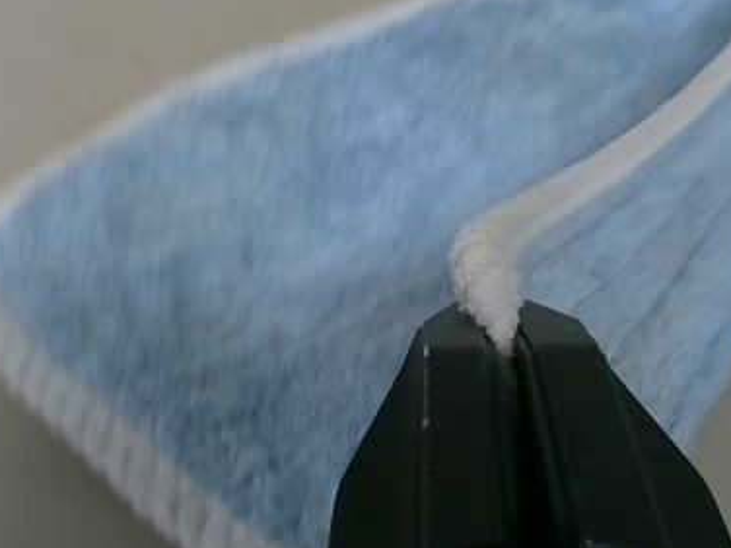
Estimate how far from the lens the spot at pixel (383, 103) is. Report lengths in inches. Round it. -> approx. 8 in
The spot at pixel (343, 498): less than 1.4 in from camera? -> no
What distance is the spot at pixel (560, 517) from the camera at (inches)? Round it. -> approx. 2 in
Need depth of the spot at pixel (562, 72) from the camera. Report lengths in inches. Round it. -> approx. 9 in
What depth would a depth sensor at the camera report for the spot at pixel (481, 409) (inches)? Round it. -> approx. 3 in
